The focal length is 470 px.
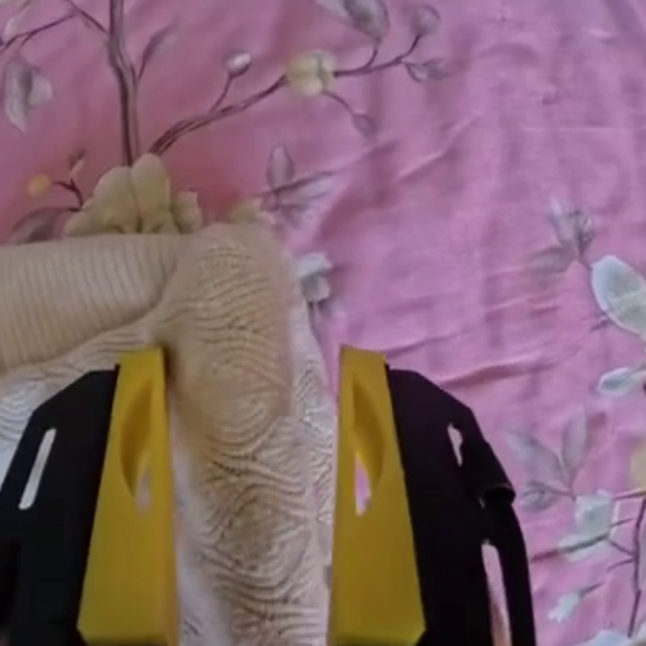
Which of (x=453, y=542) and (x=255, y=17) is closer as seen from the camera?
(x=453, y=542)

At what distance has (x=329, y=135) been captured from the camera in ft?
0.695

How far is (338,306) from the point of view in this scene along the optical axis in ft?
0.692

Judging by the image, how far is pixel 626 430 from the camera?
21.5 cm

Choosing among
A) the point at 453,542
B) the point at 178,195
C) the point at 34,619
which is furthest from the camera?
the point at 178,195

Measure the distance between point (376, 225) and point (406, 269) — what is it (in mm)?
24

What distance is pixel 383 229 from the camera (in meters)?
0.213

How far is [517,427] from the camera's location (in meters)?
0.214

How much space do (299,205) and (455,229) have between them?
0.073m

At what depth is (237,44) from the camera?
216 millimetres

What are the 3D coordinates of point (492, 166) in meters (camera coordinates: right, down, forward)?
(0.083, -0.075, 0.216)

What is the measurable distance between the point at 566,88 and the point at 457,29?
6.6 centimetres

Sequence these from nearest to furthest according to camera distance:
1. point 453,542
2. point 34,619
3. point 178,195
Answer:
point 34,619, point 453,542, point 178,195

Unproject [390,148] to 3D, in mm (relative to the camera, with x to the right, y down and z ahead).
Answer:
(33, -82, 213)

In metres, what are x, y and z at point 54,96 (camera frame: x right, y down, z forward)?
(-0.146, -0.130, 0.218)

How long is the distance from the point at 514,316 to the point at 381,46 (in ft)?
0.487

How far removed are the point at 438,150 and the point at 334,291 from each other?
0.085 metres

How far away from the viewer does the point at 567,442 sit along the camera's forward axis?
21.4cm

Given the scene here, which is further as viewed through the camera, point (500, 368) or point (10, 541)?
point (500, 368)

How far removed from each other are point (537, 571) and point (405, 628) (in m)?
0.200

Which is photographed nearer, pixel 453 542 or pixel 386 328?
pixel 453 542

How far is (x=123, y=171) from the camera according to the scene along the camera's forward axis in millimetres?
211

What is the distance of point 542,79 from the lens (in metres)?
0.220
